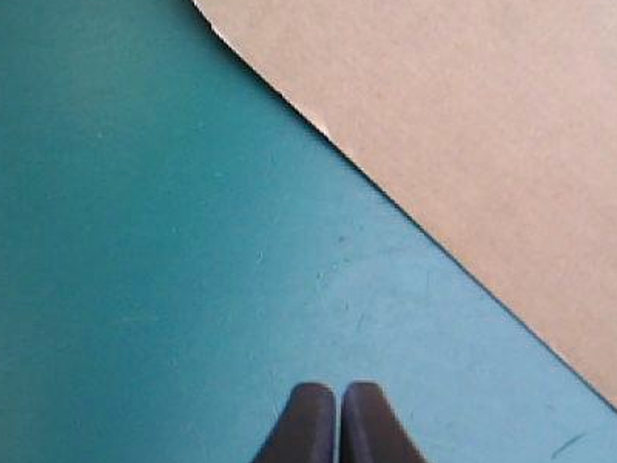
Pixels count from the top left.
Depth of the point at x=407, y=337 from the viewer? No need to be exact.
Approximately 244 mm.
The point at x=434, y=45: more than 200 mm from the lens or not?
Yes.
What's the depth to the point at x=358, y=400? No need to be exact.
Approximately 110 mm.
